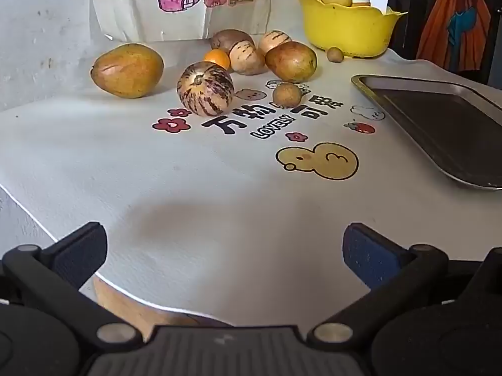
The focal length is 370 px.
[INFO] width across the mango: 62 millimeters
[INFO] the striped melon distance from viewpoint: 307 millimeters
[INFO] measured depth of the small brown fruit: 366 millimeters
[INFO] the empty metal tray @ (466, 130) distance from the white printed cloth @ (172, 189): 337 millimeters
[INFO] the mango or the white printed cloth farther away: the mango
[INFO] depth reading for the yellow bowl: 603 millimeters
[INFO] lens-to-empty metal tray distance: 356 millimeters
